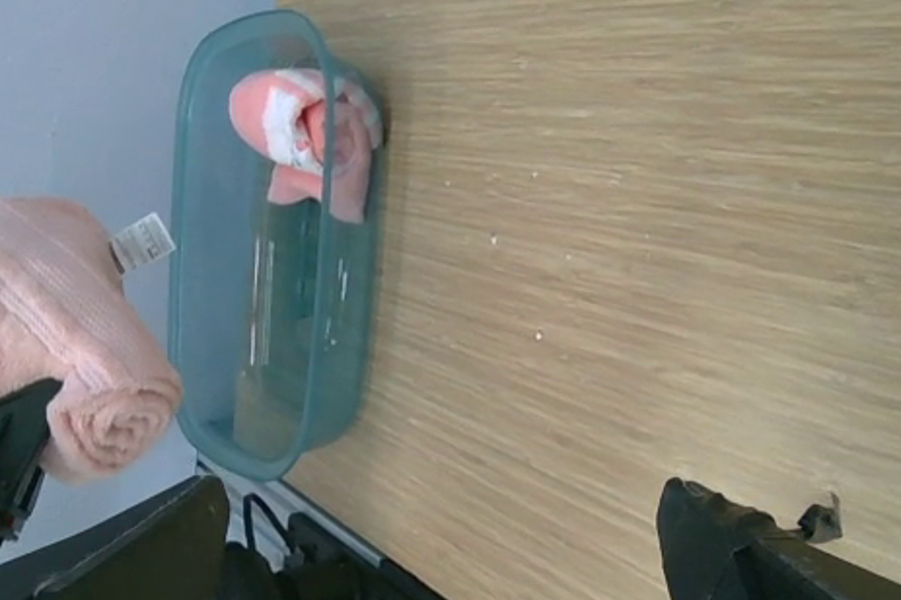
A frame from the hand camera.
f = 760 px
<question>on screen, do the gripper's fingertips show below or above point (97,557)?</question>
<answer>above</answer>
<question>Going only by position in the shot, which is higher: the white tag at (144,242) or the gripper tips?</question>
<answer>the white tag at (144,242)</answer>
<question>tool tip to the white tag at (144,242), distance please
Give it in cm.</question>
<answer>38.9</answer>
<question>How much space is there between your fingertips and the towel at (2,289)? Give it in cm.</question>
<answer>39.7</answer>
